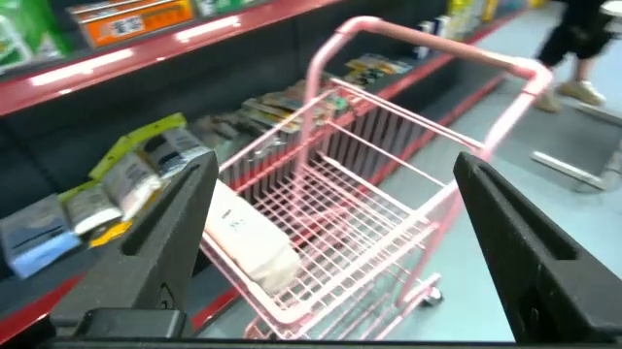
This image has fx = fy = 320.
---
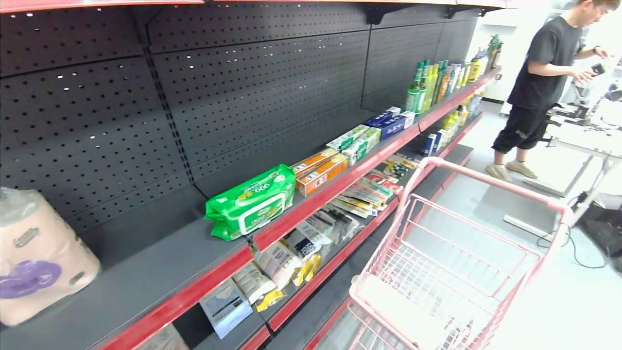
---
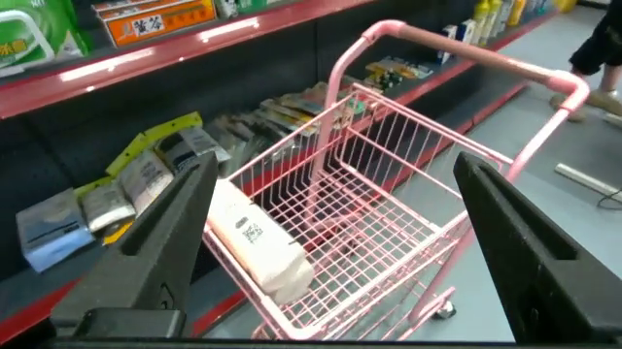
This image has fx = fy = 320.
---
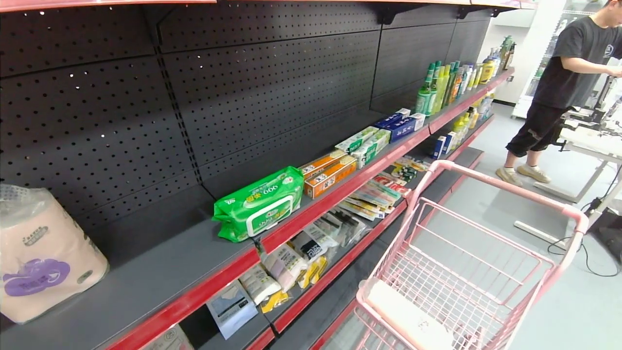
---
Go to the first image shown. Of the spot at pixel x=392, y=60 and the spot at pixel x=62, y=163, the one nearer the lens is the spot at pixel x=62, y=163.
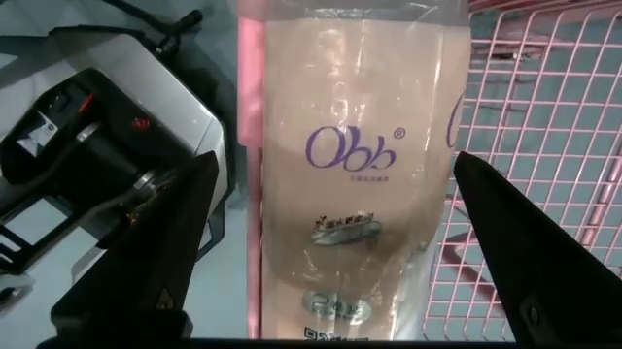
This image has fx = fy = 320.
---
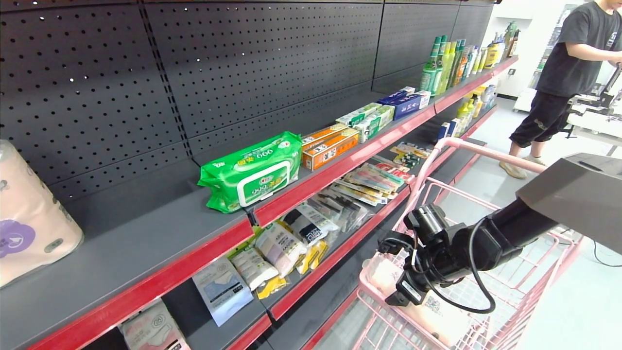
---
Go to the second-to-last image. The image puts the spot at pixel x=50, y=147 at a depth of 0.681 metres.
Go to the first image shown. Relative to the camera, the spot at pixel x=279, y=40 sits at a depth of 1.103 metres.
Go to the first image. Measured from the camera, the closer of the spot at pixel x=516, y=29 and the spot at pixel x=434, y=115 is the spot at pixel x=434, y=115.
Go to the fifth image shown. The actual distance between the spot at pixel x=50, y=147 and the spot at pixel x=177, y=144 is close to 0.281 metres.
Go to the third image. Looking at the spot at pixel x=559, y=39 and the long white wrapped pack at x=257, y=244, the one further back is the spot at pixel x=559, y=39.
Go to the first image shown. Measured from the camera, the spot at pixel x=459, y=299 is 1.126 metres away.
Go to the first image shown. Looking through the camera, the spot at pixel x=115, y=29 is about 0.558 metres away.
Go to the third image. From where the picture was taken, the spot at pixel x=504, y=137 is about 1.717 metres away.
